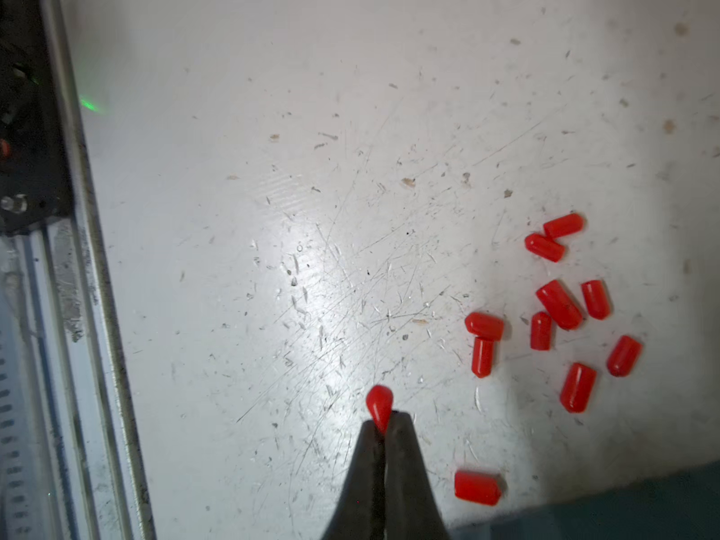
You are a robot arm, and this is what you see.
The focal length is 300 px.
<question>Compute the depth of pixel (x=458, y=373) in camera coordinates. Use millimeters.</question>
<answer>~166 mm</answer>
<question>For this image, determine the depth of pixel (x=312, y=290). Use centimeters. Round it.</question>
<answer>~19 cm</answer>
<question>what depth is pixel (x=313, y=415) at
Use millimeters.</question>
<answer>~188 mm</answer>
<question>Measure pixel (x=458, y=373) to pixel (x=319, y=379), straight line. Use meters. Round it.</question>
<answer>~0.08 m</answer>
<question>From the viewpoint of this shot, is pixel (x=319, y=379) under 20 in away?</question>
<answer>yes</answer>
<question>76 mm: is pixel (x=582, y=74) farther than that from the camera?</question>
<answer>yes</answer>
